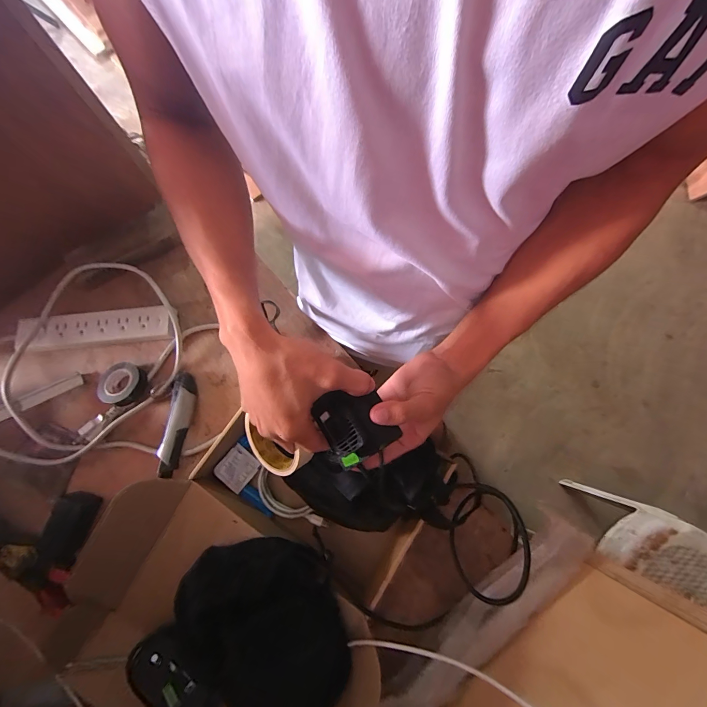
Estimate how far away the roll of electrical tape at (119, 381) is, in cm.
48.5
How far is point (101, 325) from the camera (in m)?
0.49
